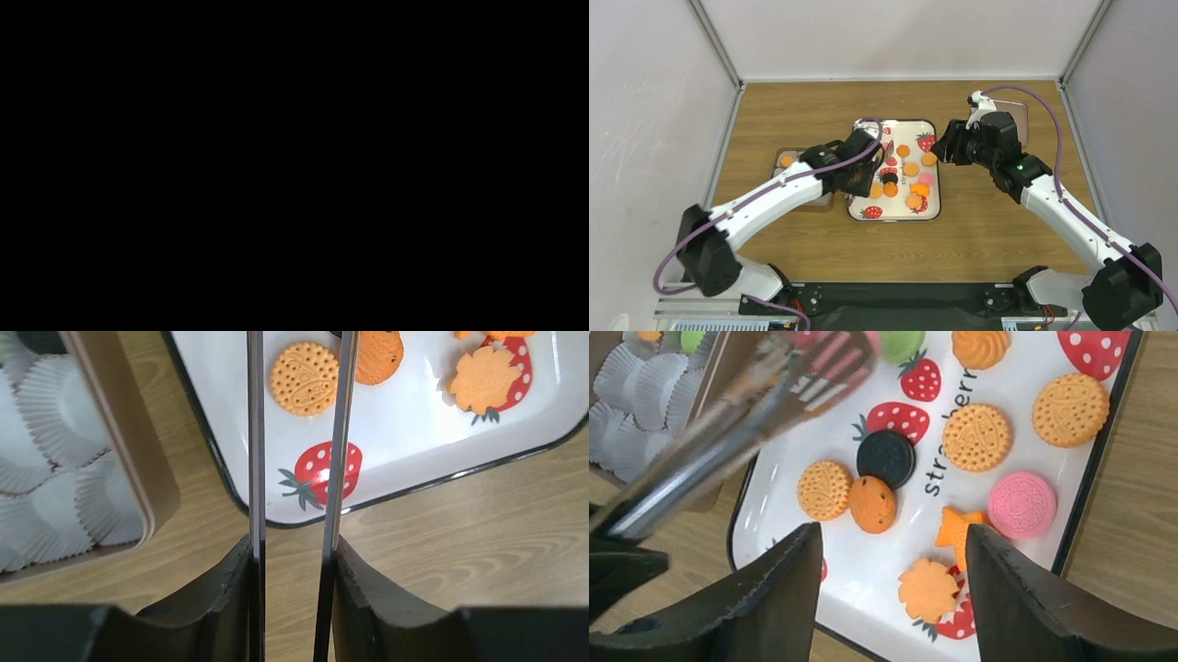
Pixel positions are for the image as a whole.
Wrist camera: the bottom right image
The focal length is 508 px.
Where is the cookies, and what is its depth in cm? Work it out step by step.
Pixel: (977, 436)
Edge pixels: (943, 437), (1011, 437)
Apparent size = 1011 - 943 = 68 px
True size ≈ 4.8 cm
Distance = focal length * true size / apparent size = 508 * 4.8 / 68 = 35.9 cm
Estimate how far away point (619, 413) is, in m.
0.503
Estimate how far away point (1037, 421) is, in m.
0.324
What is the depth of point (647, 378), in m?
0.483
